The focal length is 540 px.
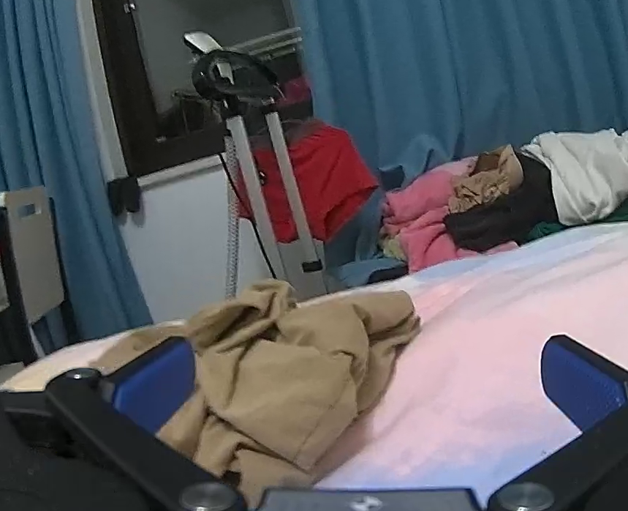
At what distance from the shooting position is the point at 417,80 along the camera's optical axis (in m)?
1.50

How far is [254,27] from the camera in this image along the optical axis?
172.9 centimetres

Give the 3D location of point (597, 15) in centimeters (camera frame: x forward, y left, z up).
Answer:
(139.8, -87.1, 73.6)

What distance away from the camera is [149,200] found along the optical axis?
1.76m

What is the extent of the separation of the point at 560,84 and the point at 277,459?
152.5 cm

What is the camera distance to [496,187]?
1.18 meters

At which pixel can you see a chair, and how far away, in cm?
(31, 255), 131.6 cm

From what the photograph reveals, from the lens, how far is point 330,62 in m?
1.51

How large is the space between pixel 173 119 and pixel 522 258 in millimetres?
1544

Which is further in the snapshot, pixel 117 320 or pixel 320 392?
pixel 117 320

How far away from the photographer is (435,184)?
1396mm

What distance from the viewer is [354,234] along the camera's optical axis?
1.46 m

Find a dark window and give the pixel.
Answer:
(191,1)

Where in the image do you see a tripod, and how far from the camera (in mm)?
(251,185), 1135 mm

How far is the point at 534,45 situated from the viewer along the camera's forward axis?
1.46m

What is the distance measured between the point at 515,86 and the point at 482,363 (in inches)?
52.65

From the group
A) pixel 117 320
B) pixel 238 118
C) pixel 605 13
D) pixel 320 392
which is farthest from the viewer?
pixel 117 320

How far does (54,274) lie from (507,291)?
4.480 feet

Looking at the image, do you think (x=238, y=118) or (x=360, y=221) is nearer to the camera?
(x=238, y=118)

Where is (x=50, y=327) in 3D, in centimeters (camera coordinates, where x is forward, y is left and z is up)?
(151.2, 80.7, -23.0)
